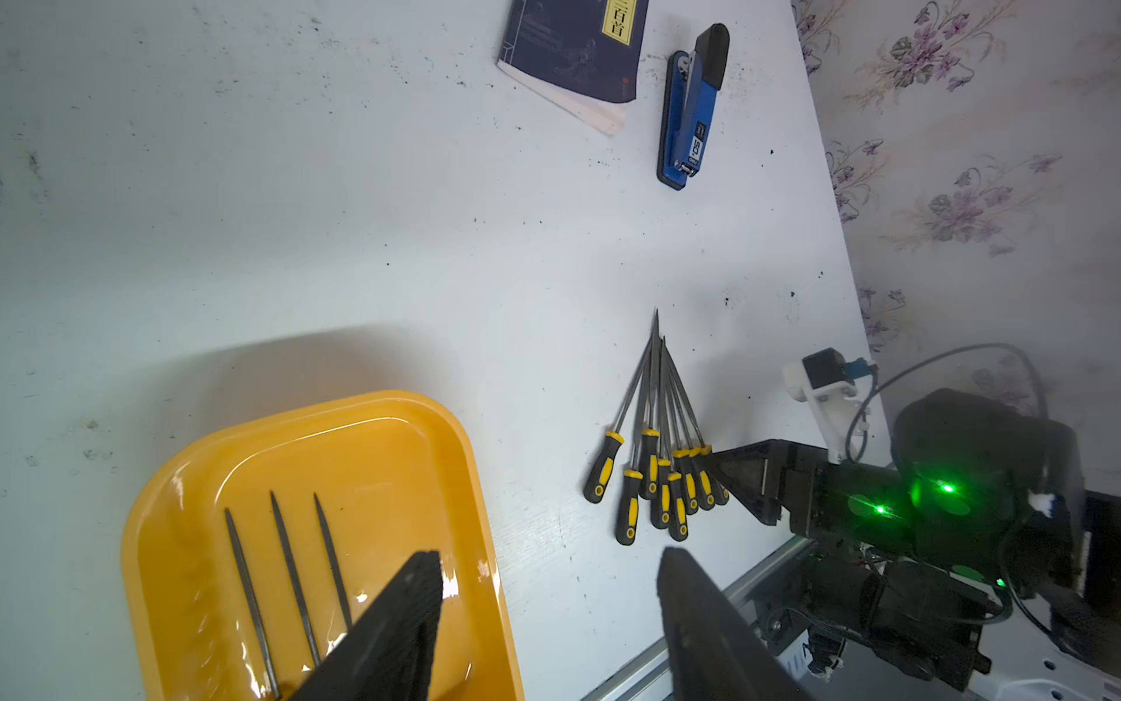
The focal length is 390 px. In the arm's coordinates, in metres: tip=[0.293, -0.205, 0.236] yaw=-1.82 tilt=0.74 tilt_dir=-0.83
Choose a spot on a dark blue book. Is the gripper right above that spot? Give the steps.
Dark blue book: at (574, 42)
Spot straight below the gripper: (417, 454)
Error right in the picture: about 0.127 m
Error up in the picture: about 0.358 m
Picture right, in the arm's axes = (cos(yaw), sin(yaw)) = (cos(-1.82), sin(-1.82)) = (-0.247, -0.969)
Picture up, in the arm's axes = (-sin(yaw), cos(yaw)) = (0.969, -0.247)
Move = error right * picture right + error up * picture up = 0.127 * (-0.247, -0.969) + 0.358 * (0.969, -0.247) = (0.316, -0.211) m
Goal = tip + move = (0.293, -0.205) + (0.316, -0.211) = (0.609, -0.416) m
Length of the move = sqrt(0.316^2 + (-0.211)^2) = 0.380 m
Lined up (within 0.02 m)? 0.380 >= 0.02, so no
